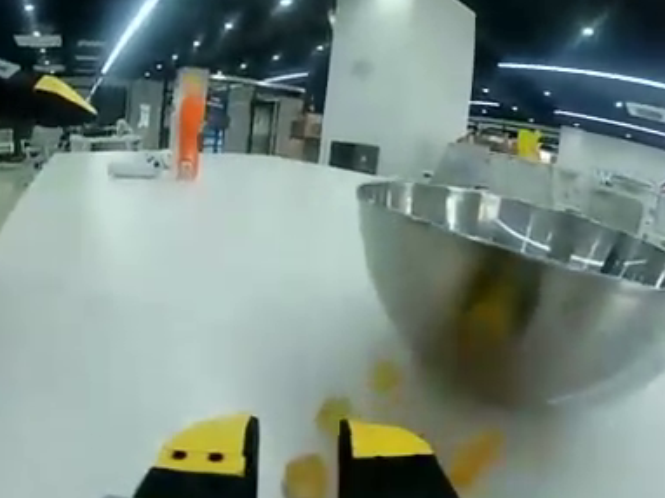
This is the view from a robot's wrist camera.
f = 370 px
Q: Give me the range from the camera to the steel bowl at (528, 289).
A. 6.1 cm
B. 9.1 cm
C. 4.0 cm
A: B
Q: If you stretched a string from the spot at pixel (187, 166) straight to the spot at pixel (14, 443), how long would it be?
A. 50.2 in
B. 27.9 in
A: B
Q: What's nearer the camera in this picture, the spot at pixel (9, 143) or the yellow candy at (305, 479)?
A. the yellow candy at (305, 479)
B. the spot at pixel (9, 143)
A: A
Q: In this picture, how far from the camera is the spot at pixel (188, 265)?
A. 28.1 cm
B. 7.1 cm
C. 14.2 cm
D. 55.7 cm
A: A
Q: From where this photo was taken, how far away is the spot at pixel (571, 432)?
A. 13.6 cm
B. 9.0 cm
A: A
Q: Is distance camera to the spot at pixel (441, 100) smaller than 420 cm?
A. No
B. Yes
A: B
